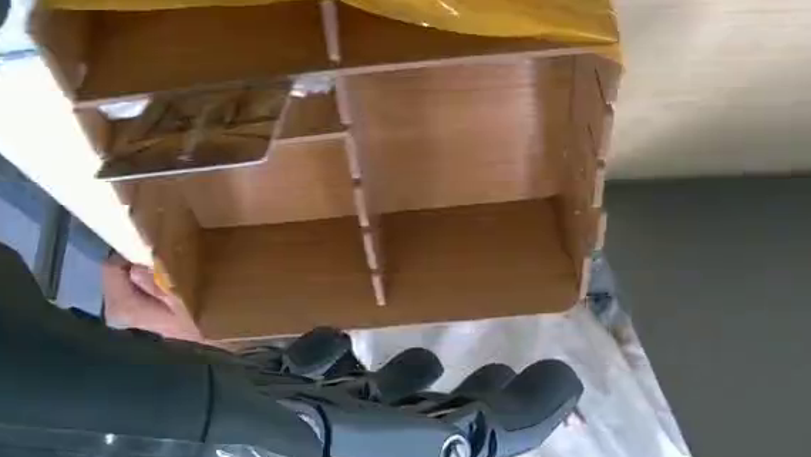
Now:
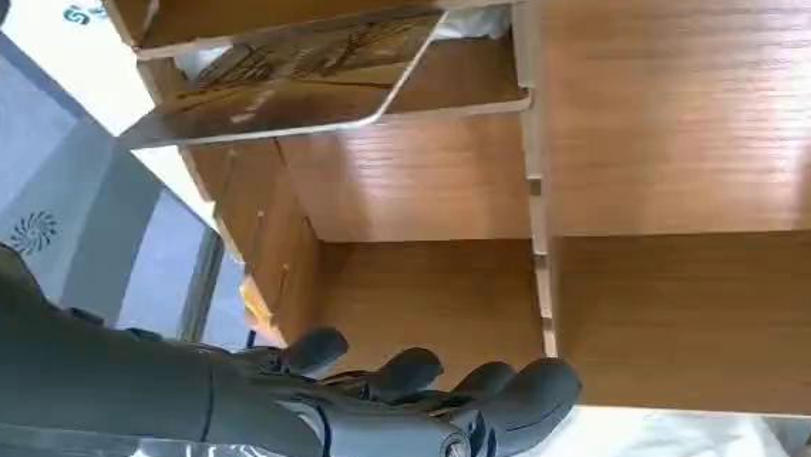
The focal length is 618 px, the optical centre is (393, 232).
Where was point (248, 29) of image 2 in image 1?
[159, 89]
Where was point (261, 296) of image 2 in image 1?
[164, 272]
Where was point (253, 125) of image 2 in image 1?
[191, 165]
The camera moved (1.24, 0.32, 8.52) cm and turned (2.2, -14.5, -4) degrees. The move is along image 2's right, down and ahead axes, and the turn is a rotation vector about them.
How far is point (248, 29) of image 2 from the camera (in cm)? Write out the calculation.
Same point in image 1: (159, 89)
Lens distortion: small
Without the rotation = (159, 89) rotated by (-2.2, 14.5, 4) degrees = (335, 112)
Shift in x = 335 - 248 = 87 px
Pixels from centre = 335 - 393 = -58 px
Depth = (focal length × move right - pixels from centre × move ahead) / shift = (618 × 1.24 - (-58) × 8.52) / 87 = (766.32 - (-494.16)) / 87 = 1260.48 / 87 = 14.5 cm
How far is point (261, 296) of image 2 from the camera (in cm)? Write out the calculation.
Same point in image 1: (164, 272)
Lens distortion: small
Without the rotation = (164, 272) rotated by (-2.2, 14.5, 4) degrees = (327, 283)
Shift in x = 327 - 261 = 66 px
Pixels from centre = 327 - 393 = -66 px
Depth = (focal length × move right - pixels from centre × move ahead) / shift = (618 × 1.24 - (-66) × 8.52) / 66 = (766.32 - (-562.32)) / 66 = 1328.64 / 66 = 20.1 cm
